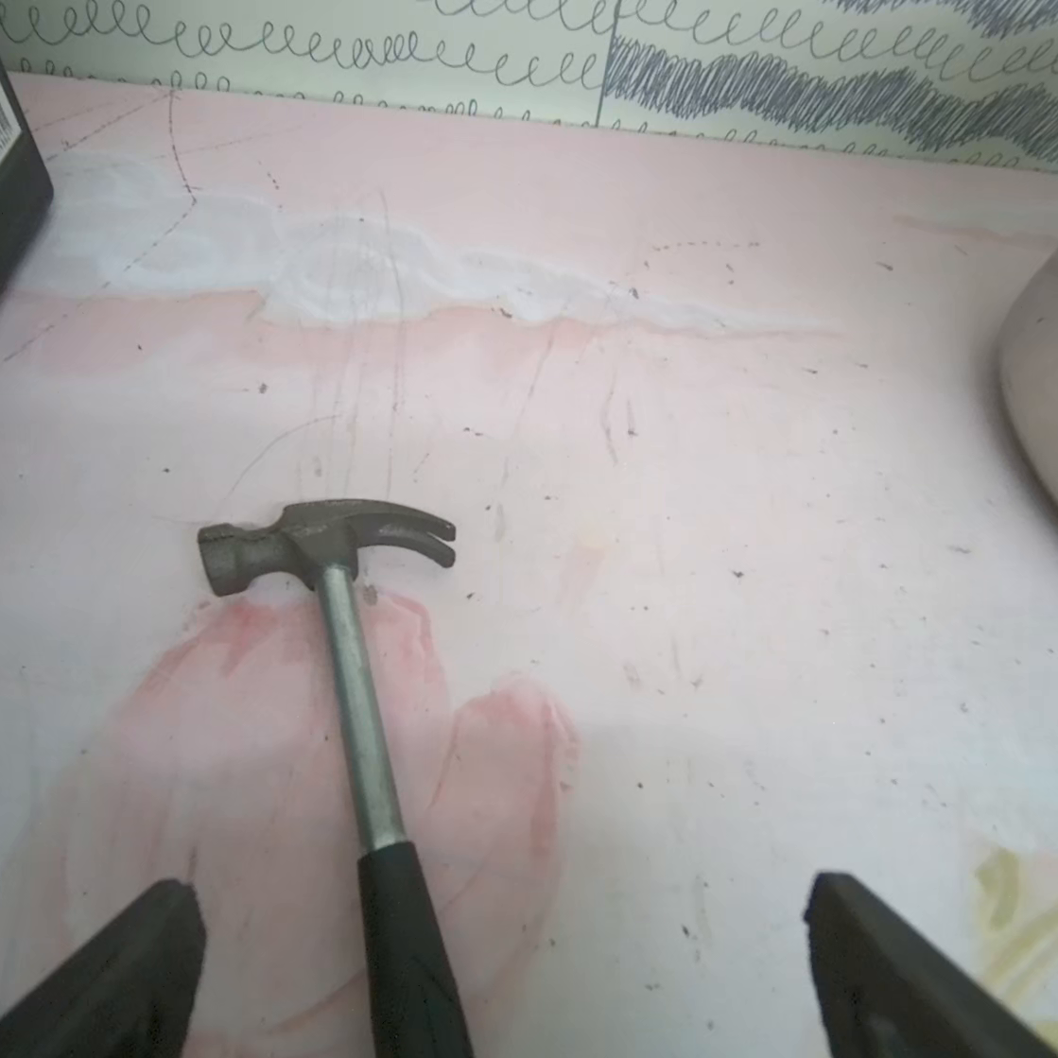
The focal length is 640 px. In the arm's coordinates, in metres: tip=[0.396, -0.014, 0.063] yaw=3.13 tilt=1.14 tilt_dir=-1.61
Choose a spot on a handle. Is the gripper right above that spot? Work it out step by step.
Handle: at (423, 1053)
Going straight down, the gripper lands at: (489, 960)
Error right in the image ≈ -0.012 m
Error up in the image ≈ -0.014 m
Image right, in the arm's axes = (cos(yaw), sin(yaw)) = (cos(3.13), sin(3.13)) = (-1.000, 0.012)
Image up, in the arm's axes = (-sin(yaw), cos(yaw)) = (-0.012, -1.000)
Move = error right · image right + error up · image up = -0.012 · (-1.000, 0.012) + (-0.014) · (-0.012, -1.000) = (0.012, 0.014) m
New position = tip + move = (0.396, -0.014) + (0.012, 0.014) = (0.408, 0.000) m
Distance to move = √(0.012² + 0.014²) = 0.018 m
Lined up (within 0.02 m)? 0.018 < 0.02, so yes
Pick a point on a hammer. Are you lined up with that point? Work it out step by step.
Hammer: at (309, 546)
Going straight down, the gripper lands at: (489, 960)
Error right in the image ≈ -0.049 m
Error up in the image ≈ 0.084 m
Image right, in the arm's axes = (cos(yaw), sin(yaw)) = (cos(3.13), sin(3.13)) = (-1.000, 0.012)
Image up, in the arm's axes = (-sin(yaw), cos(yaw)) = (-0.012, -1.000)
Move = error right · image right + error up · image up = -0.049 · (-1.000, 0.012) + 0.084 · (-0.012, -1.000) = (0.048, -0.085) m
New position = tip + move = (0.396, -0.014) + (0.048, -0.085) = (0.444, -0.099) m
Distance to move = √(0.048² + (-0.085)²) = 0.098 m
Lined up (within 0.02 m)? 0.098 ≥ 0.02, so no
